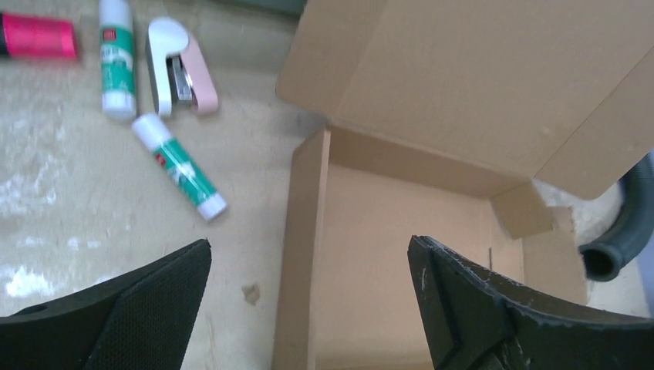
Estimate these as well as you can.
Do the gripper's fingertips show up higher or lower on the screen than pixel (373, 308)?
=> Higher
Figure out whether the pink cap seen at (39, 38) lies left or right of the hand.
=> Left
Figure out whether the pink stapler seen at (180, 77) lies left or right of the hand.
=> Left
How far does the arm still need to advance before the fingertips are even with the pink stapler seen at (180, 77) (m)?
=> 0.135 m
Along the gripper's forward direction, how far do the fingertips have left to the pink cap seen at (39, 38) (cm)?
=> 12.3 cm
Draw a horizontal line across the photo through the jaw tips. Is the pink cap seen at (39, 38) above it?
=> Yes
